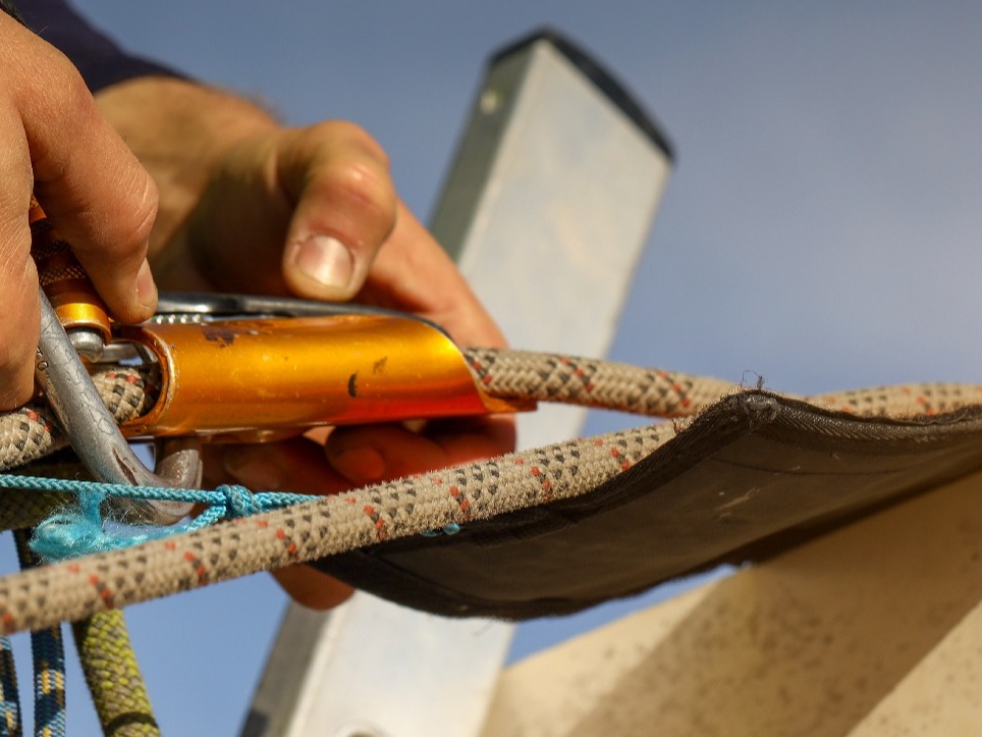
Question: How far from the camera would you say the metal carabiner at pixel 78,389 is? [millimetres]
Answer: 516 mm

